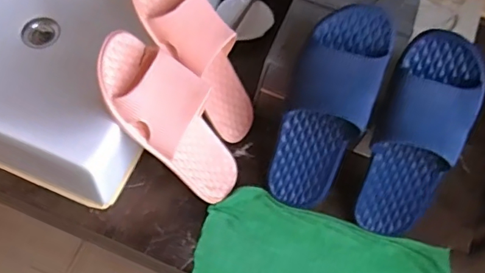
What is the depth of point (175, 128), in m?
0.578
